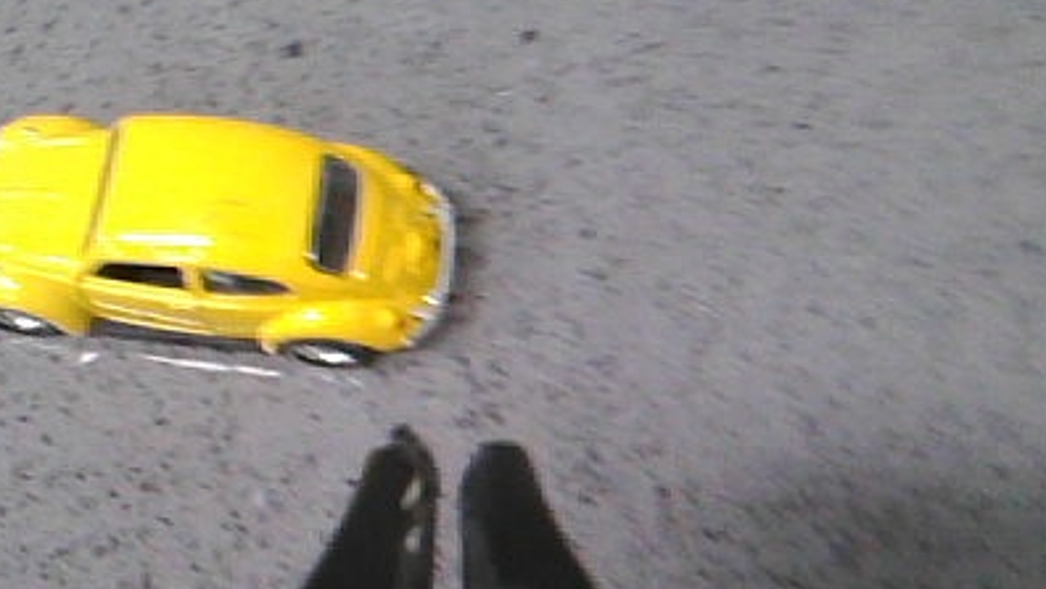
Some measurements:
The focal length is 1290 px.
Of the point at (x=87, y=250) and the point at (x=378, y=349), the point at (x=378, y=349) is lower.
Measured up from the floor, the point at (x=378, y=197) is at 23 mm.
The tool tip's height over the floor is 155 mm.
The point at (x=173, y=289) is 24 mm above the floor.
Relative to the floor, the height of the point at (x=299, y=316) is 20 mm.
